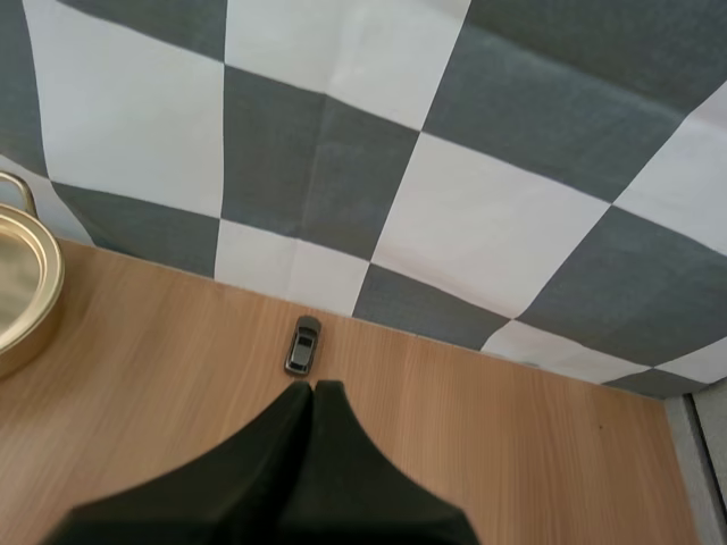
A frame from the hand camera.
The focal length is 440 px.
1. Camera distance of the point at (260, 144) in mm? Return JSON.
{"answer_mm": 375}
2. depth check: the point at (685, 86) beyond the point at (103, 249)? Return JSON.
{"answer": false}
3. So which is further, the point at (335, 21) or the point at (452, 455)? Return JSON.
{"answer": "point at (452, 455)"}
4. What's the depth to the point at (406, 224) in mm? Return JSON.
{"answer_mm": 402}
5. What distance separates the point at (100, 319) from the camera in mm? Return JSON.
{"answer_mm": 431}
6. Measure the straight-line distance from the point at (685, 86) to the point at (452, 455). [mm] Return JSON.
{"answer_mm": 361}
